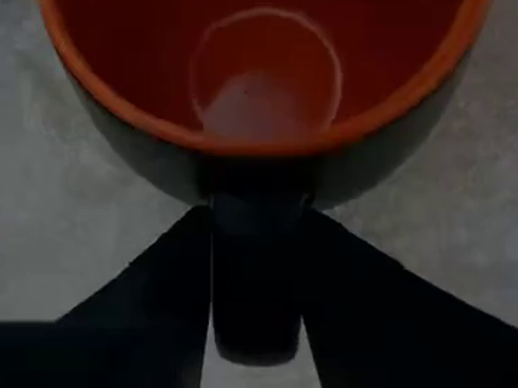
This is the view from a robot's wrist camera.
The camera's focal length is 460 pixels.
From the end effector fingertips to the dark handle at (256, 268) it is 0.023 meters.
